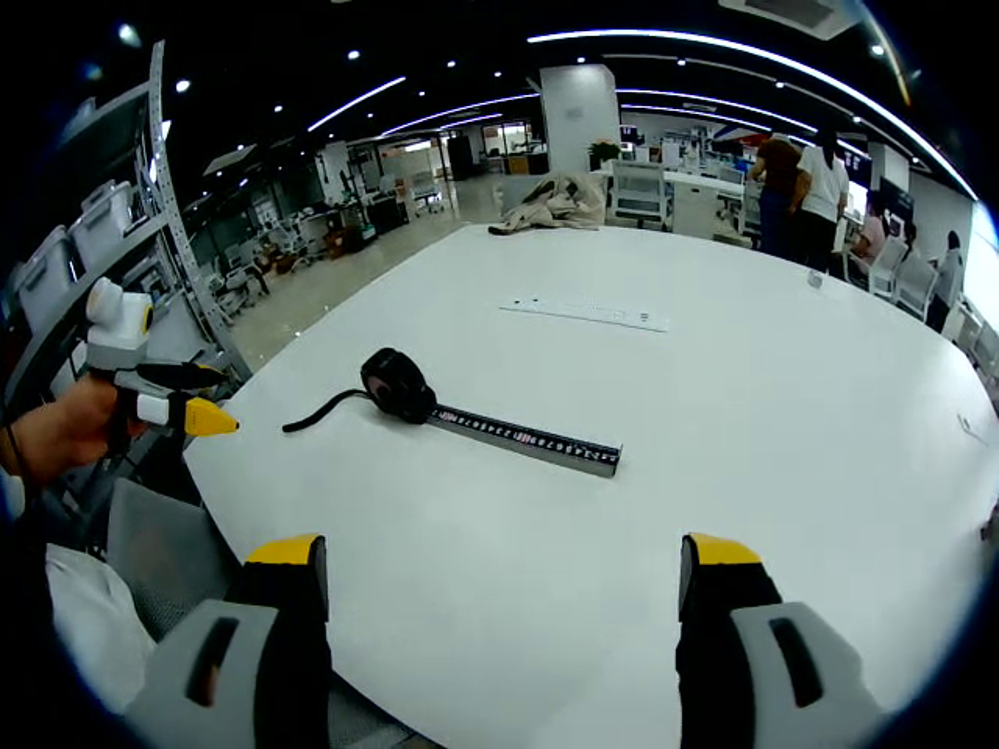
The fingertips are 15.5 cm off the table.
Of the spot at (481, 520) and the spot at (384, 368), the spot at (384, 368) is higher.
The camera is 28.3 cm above the table.
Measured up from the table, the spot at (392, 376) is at 7.1 cm.
